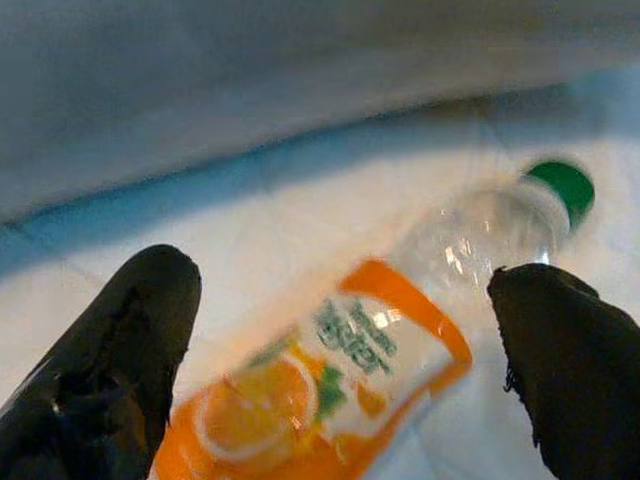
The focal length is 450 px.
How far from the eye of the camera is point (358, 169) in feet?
0.70

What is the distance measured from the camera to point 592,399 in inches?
2.77

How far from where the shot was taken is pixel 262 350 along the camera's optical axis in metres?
0.16

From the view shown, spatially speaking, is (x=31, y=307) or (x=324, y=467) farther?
(x=31, y=307)

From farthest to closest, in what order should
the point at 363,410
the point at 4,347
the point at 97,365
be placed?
1. the point at 4,347
2. the point at 363,410
3. the point at 97,365

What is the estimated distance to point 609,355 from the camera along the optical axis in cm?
6.7

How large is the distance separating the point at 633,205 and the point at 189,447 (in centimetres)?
19.5

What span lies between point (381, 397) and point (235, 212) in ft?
0.35

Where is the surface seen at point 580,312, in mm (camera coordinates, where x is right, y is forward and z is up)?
(44, 76, -12)

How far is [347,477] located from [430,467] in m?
0.04

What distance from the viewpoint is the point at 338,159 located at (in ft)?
0.71

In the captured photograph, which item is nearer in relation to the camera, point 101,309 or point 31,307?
point 101,309

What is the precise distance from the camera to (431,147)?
0.21 m

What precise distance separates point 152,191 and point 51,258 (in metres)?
0.06

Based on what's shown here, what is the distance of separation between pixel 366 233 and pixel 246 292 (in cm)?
5.8

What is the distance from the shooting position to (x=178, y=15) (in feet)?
0.39

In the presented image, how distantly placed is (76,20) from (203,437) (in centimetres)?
12.4

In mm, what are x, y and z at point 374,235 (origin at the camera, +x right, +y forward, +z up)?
(24, 195, 2)

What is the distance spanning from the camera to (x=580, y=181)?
0.604 ft

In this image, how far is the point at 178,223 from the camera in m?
0.21

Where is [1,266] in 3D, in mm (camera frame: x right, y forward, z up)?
(-152, 209, -13)

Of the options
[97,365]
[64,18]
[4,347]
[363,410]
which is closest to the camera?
[97,365]

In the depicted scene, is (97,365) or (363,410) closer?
(97,365)
